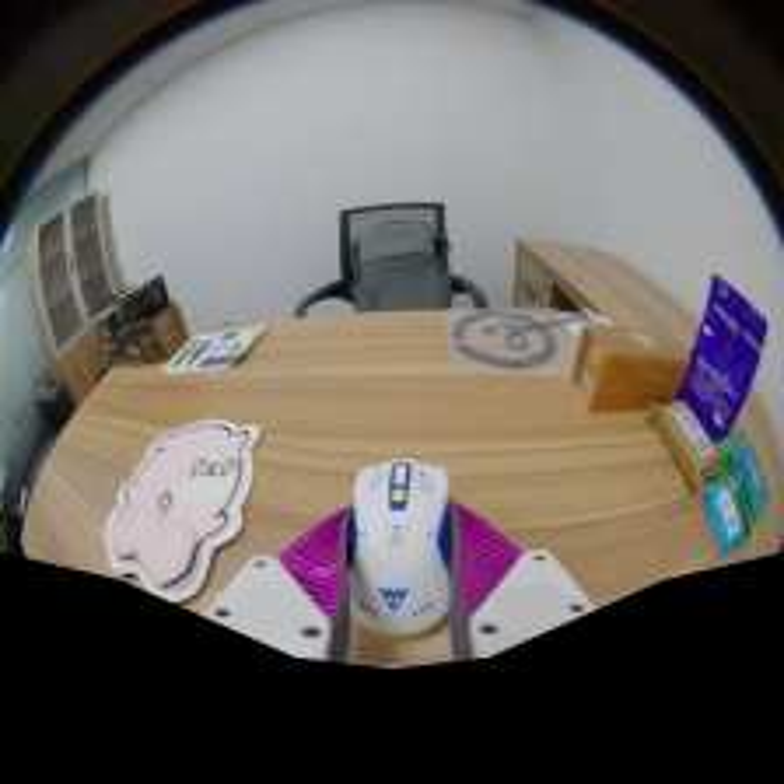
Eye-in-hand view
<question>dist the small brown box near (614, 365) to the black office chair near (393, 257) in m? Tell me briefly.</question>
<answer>It comes to 0.936 meters.</answer>
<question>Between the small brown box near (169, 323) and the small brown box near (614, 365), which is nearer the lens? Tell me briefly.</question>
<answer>The nearer one is the small brown box near (614, 365).</answer>
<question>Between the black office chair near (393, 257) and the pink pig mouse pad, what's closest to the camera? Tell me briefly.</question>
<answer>The pink pig mouse pad is nearer.</answer>
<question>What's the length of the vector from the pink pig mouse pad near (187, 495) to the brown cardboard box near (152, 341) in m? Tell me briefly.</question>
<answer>Straight line: 0.437 meters.</answer>
